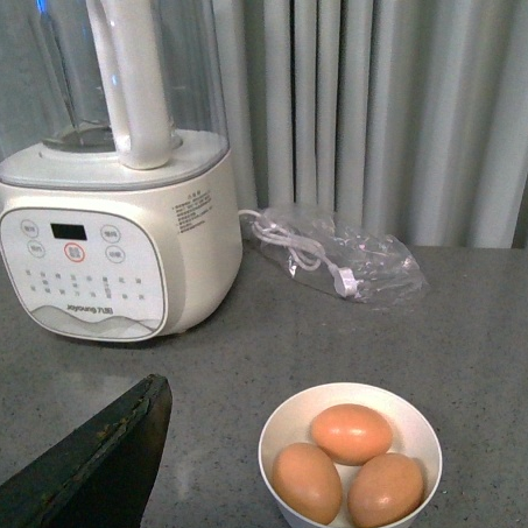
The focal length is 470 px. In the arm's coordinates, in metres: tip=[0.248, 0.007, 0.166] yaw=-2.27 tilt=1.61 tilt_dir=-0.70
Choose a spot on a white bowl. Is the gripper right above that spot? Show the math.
White bowl: at (288, 513)
Where the gripper would land: below the picture
Gap right in the picture ≈ -0.027 m
Gap up in the picture ≈ 0.101 m
Picture right, in the arm's axes = (cos(yaw), sin(yaw)) = (cos(-2.27), sin(-2.27)) = (-0.644, -0.765)
Picture up, in the arm's axes = (-sin(yaw), cos(yaw)) = (0.765, -0.644)
Move = gap right × picture right + gap up × picture up = -0.027 × (-0.644, -0.765) + 0.101 × (0.765, -0.644) = (0.095, -0.044) m
Goal = tip + move = (0.248, 0.007) + (0.095, -0.044) = (0.343, -0.037) m
Distance to move = √(0.095² + (-0.044)²) = 0.105 m
Lined up (within 0.02 m)? 0.105 ≥ 0.02, so no
